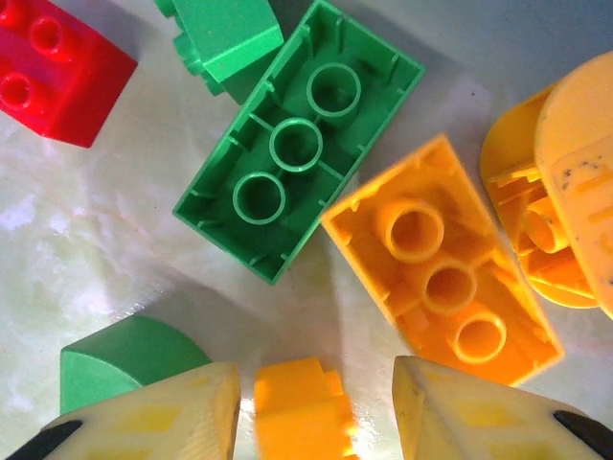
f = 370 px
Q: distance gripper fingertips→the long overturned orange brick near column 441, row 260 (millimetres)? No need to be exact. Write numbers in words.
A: forty-two millimetres
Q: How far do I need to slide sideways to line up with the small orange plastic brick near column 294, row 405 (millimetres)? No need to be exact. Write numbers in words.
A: six millimetres left
